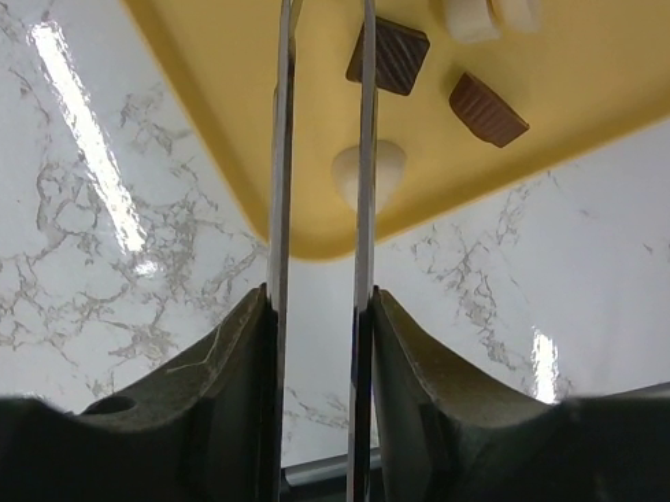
**Question:** Am I right that the chocolate at pixel (x=474, y=102) is wider than 3.3 cm? True or false?
**Answer:** false

**Question:** camera to the yellow tray distance pls
(Unit: cm) No need to be exact. Leave out the unit.
**Answer:** 23

**Question:** From the image, estimate how long the chocolate at pixel (x=474, y=102) really is. (Unit: cm) No need to be exact. Leave out the unit.
**Answer:** 3

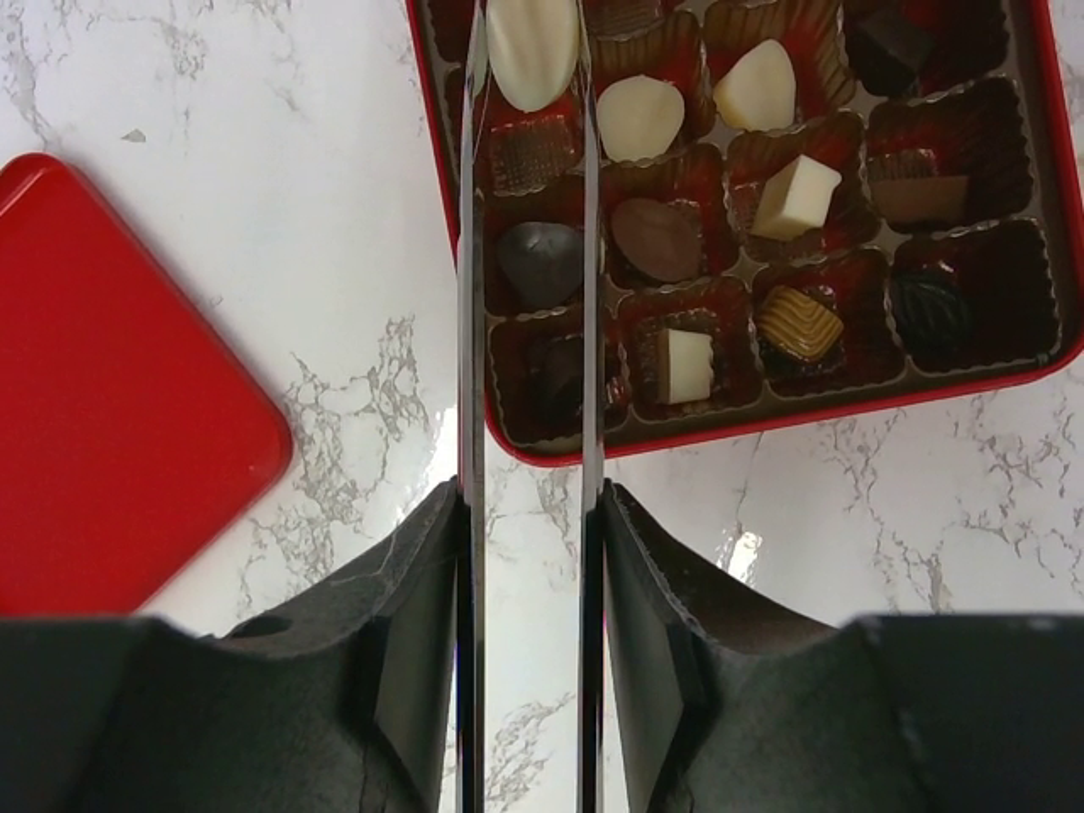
**Question:** camera to the red lid distance pls
(Unit: cm) No need to be exact. Leave out the unit.
**Answer:** 29

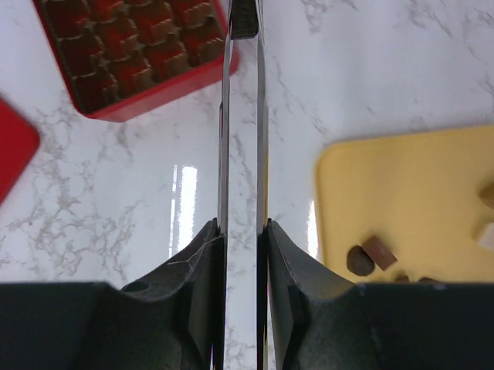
**Question:** camera to the yellow tray distance pls
(Unit: cm) No need to be exact. Leave out the unit.
**Answer:** 34

